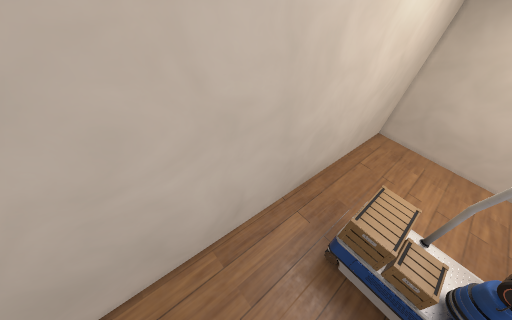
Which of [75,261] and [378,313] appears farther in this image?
[378,313]

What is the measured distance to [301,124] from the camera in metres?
1.279

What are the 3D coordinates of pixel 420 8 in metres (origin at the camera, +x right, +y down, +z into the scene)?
(1.172, -1.080, 1.461)

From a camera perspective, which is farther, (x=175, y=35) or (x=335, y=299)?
(x=335, y=299)

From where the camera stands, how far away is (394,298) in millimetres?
1133

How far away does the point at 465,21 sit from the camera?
6.980 feet

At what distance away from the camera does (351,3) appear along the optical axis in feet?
3.019

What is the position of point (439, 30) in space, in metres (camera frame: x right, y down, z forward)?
(1.885, -1.330, 2.106)

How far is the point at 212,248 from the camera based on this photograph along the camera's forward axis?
140.2cm

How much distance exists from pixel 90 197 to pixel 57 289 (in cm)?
43.9

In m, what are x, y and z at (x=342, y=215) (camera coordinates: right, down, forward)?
(0.760, 0.487, 1.801)

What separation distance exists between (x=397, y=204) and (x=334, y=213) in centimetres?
53.8

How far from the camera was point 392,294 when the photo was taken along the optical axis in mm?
1133

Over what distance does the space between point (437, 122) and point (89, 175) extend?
3429 millimetres

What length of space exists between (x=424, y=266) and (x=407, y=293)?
6.85 inches

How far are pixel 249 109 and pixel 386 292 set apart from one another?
1263 mm

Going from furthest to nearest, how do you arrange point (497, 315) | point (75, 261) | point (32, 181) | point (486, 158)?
point (486, 158)
point (497, 315)
point (75, 261)
point (32, 181)

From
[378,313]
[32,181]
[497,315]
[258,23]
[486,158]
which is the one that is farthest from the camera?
[486,158]

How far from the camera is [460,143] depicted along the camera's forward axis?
2476 mm

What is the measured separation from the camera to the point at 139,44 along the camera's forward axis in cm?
48.7

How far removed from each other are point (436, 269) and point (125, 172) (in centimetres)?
157.3

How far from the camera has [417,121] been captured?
2.716 metres

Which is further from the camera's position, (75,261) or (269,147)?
(269,147)
